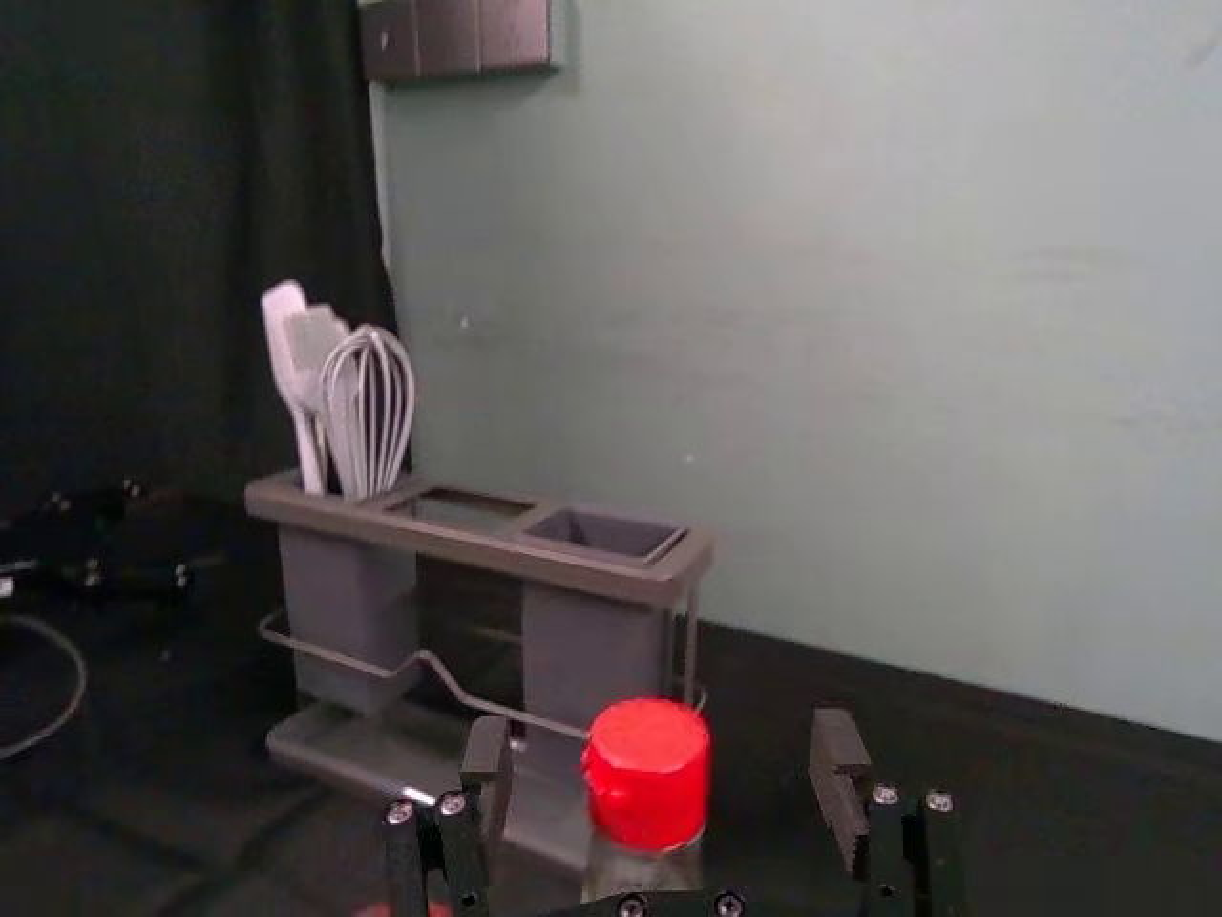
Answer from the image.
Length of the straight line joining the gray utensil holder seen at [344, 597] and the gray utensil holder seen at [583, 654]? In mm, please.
~135 millimetres

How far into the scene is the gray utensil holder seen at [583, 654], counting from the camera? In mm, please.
~323 millimetres

